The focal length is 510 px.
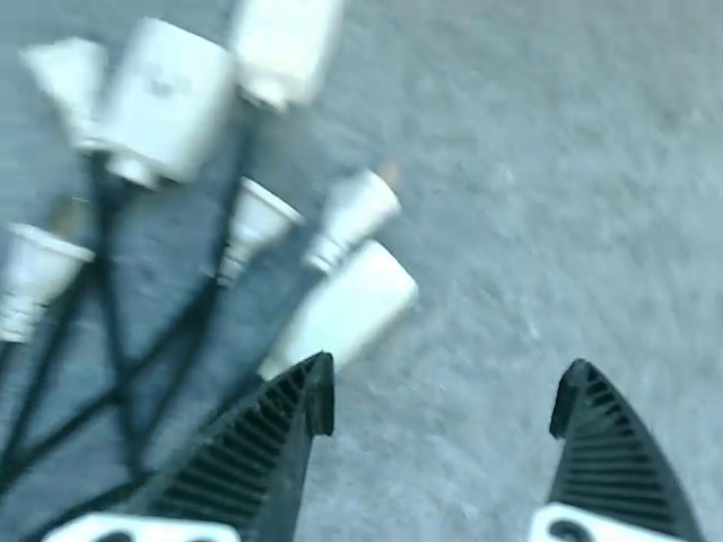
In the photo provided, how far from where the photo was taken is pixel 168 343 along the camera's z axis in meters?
0.178

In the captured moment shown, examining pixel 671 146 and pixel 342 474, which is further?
pixel 671 146

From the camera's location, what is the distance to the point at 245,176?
0.189 metres

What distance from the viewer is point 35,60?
0.178 metres

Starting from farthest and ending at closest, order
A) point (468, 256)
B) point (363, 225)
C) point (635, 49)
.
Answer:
point (635, 49) → point (468, 256) → point (363, 225)

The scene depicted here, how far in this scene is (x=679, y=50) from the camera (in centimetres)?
21.9

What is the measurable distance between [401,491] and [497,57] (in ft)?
0.569

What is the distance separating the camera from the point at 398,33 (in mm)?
208

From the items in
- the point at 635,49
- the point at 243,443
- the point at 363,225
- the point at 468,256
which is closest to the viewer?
the point at 243,443

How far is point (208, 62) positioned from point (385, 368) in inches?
4.85

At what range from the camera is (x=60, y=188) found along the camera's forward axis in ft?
0.594

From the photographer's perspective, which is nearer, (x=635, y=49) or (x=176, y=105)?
(x=176, y=105)

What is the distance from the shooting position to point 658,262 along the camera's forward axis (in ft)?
0.651

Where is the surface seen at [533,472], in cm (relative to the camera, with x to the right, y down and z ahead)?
(5.6, 7.1, 18.0)

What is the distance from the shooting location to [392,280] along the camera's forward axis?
0.161 meters

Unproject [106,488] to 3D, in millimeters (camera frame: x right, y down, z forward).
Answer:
(-88, 71, 168)

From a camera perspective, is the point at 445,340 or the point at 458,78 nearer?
the point at 445,340

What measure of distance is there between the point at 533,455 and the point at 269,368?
9.8cm

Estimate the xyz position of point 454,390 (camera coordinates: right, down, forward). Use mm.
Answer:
(29, 42, 183)

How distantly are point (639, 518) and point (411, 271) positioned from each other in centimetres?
12.3

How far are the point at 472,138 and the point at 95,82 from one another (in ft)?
0.471

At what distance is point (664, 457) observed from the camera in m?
0.087

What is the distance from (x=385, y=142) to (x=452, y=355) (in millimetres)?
86
